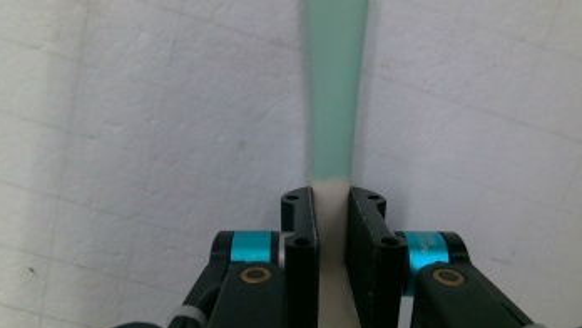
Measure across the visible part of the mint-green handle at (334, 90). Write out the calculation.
Real size ≈ 1.2 cm
Edge pixels: (310, 90), (357, 90)
Size in pixels = 357 − 310 = 47 px
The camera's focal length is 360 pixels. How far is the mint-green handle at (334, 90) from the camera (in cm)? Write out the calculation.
Depth = focal length × real size ÷ size in pixels = 360 × 1.2 ÷ 47 = 9.2 cm
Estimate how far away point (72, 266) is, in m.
0.111
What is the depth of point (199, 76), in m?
0.100
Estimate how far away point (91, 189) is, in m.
0.106
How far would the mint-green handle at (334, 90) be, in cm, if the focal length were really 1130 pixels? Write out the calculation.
Depth = focal length × real size ÷ size in pixels = 1130 × 1.2 ÷ 47 = 28.9 cm
